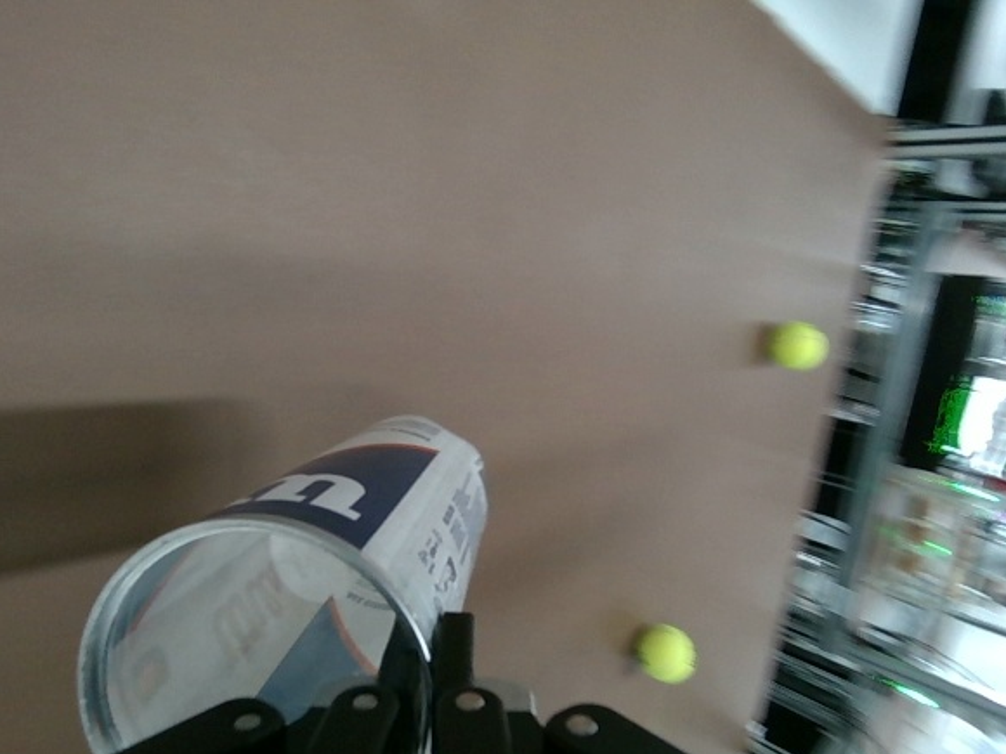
[INFO] the can near column 280, row 598 vs the ball near column 665, row 649 nearer camera: can
[INFO] the ball near column 665, row 649_width (metres): 0.068
[INFO] range the ball near column 665, row 649 to the can near column 280, row 598 (metres): 0.711
